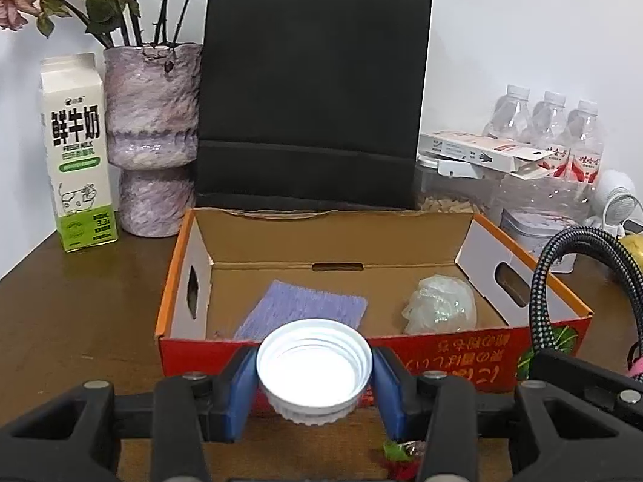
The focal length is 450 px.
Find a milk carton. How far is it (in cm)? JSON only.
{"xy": [74, 135], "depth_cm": 45.4}
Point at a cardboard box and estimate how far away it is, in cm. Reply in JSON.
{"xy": [229, 255], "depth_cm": 48.7}
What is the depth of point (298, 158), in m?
0.51
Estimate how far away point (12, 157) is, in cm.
61.9
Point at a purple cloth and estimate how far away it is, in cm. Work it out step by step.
Pixel: (286, 302)
Endpoints: (250, 313), (363, 297)
Span in pixels = √((363 − 250)² + (313 − 297)²) = 114 px
Actual span ≈ 11.2 cm
Depth = focal length × actual span / span in pixels = 450 × 11.2 / 114 = 44.2 cm
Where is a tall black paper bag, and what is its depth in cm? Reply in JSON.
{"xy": [313, 67], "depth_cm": 47.4}
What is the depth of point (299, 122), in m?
0.50
